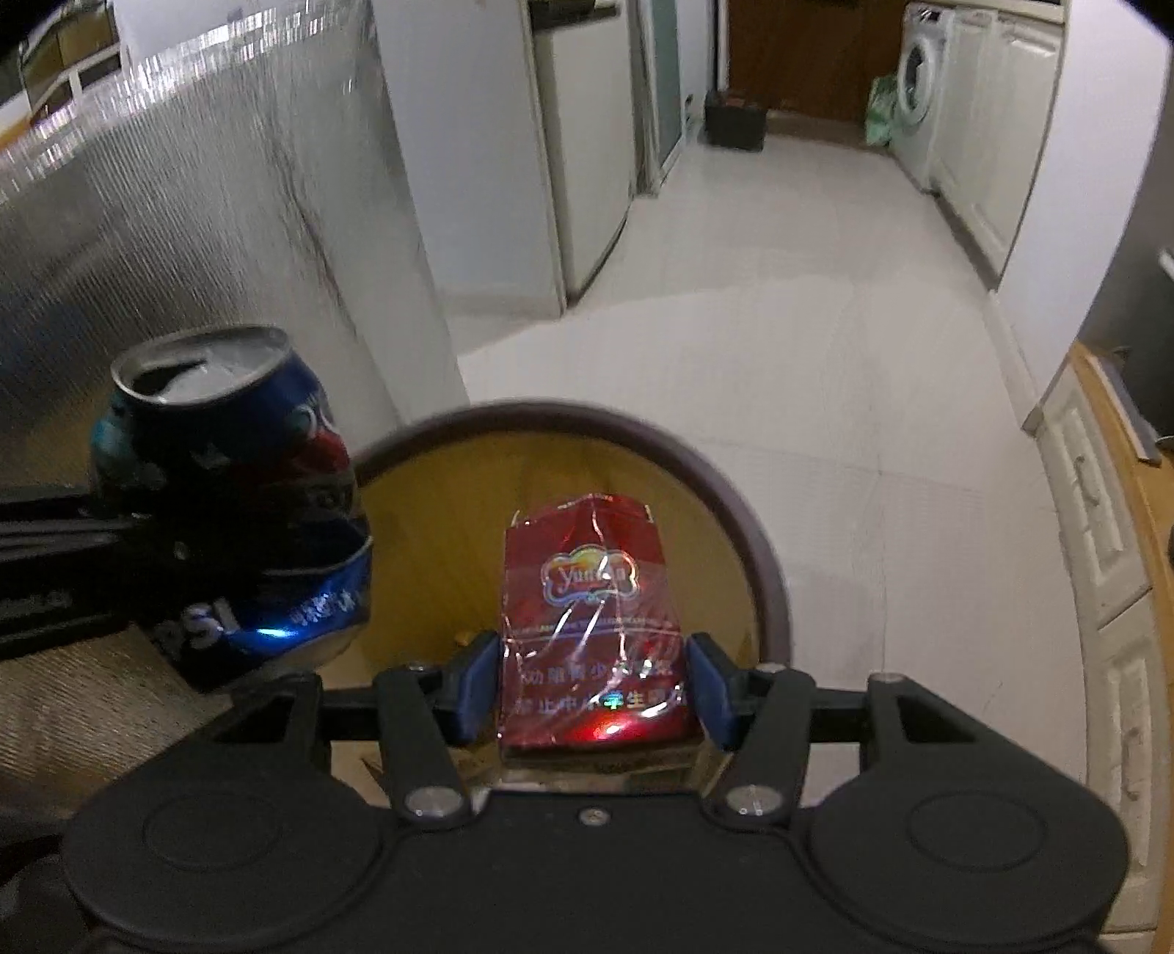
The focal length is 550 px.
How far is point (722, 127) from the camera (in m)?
1.797
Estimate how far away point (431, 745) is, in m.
0.069
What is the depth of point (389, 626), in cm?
33.0
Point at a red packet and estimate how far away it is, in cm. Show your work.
Position in the image: (588, 624)
Endpoints: (500, 631), (673, 615)
Span in pixels = √((673 - 500)² + (631 - 615)²) = 174 px
True span ≈ 4.4 cm
Distance from the camera = focal length × true span / span in pixels = 550 × 4.4 / 174 = 13.9 cm
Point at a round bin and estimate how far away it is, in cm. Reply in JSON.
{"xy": [764, 551], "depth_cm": 22.3}
